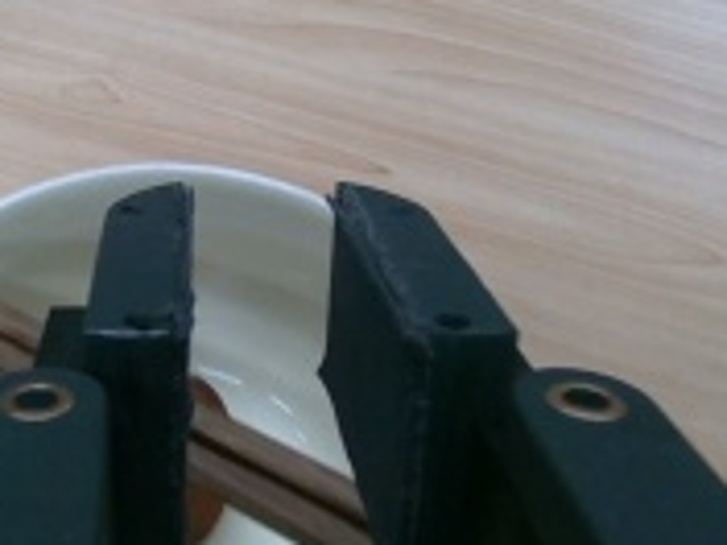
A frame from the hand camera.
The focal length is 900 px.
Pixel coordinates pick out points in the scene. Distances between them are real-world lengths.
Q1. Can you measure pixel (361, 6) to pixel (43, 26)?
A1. about 0.118 m

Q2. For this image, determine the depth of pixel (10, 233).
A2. about 0.175 m

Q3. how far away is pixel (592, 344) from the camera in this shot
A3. about 0.261 m

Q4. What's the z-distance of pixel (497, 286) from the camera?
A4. about 0.267 m

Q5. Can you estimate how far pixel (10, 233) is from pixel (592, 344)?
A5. about 0.159 m

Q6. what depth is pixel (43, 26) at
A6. about 0.305 m

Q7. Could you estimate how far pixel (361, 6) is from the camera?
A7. about 0.334 m

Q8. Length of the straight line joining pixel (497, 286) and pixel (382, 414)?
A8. about 0.184 m

